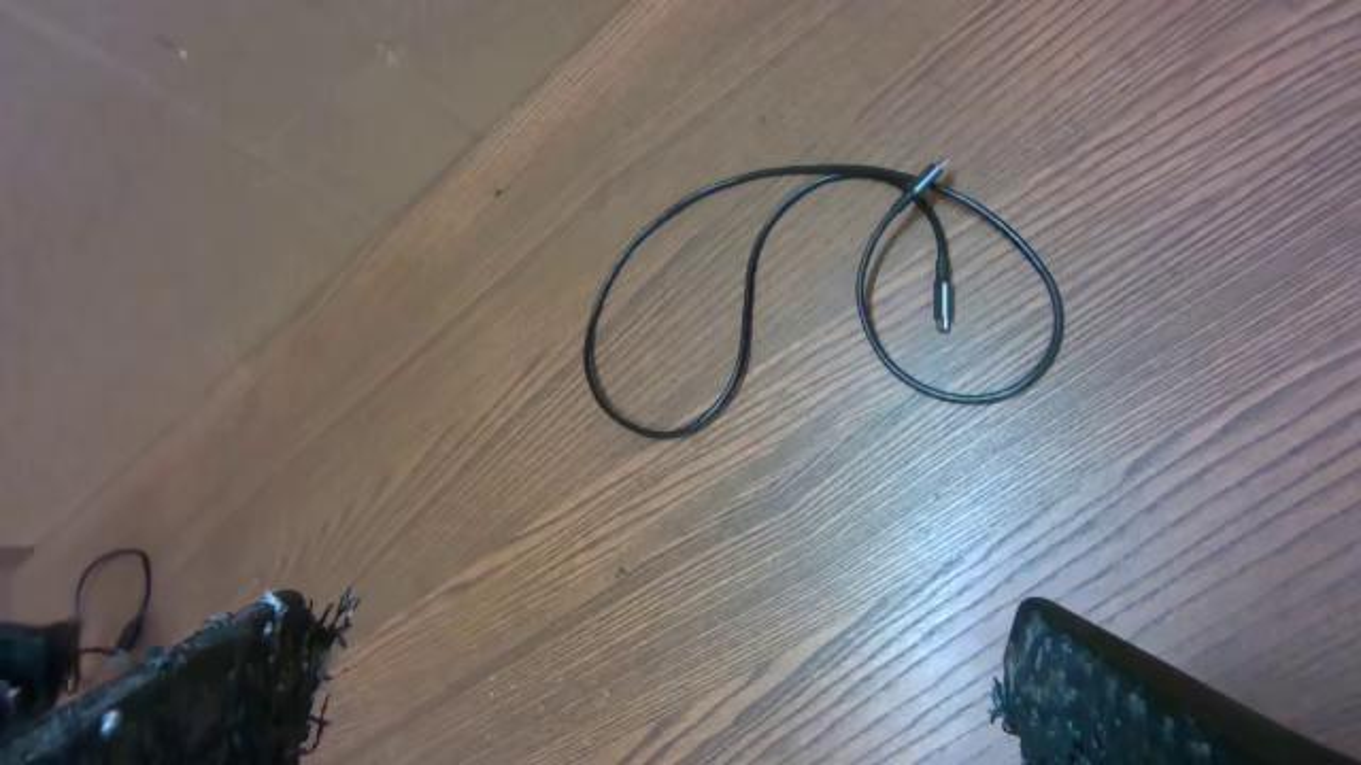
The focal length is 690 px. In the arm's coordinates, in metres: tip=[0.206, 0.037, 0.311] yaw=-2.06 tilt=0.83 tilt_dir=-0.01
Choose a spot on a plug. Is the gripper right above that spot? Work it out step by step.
Plug: pixel (938, 298)
Spot straight below the gripper: (946, 593)
Offset right in the picture ≈ 0.012 m
Offset up in the picture ≈ 0.171 m
Picture right, in the arm's axes = (cos(yaw), sin(yaw)) = (cos(-2.06), sin(-2.06)) = (-0.470, -0.883)
Picture up, in the arm's axes = (-sin(yaw), cos(yaw)) = (0.883, -0.470)
Move = offset right * picture right + offset up * picture up = 0.012 * (-0.470, -0.883) + 0.171 * (0.883, -0.470) = (0.145, -0.091) m
Goal = tip + move = (0.206, 0.037) + (0.145, -0.091) = (0.351, -0.054) m
Distance to move = sqrt(0.145^2 + (-0.091)^2) = 0.171 m
Lined up (within 0.02 m)? 0.171 >= 0.02, so no
